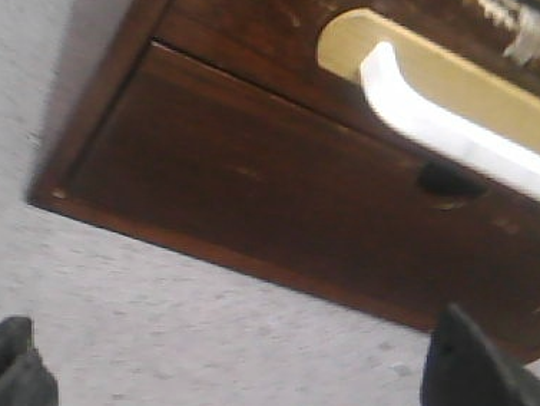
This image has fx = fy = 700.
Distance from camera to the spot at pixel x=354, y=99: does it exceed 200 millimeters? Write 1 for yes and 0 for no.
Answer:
1
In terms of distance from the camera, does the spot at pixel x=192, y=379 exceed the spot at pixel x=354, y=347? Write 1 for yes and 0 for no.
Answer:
0
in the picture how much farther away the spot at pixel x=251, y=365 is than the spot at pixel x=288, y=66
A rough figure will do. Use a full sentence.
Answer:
The depth of the spot at pixel x=251, y=365 exceeds that of the spot at pixel x=288, y=66 by 71 millimeters.
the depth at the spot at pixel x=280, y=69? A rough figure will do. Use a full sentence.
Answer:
The spot at pixel x=280, y=69 appears at a camera distance of 280 millimeters.
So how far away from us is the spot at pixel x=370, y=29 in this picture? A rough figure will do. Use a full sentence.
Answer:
From the lens, the spot at pixel x=370, y=29 is about 264 millimeters away.
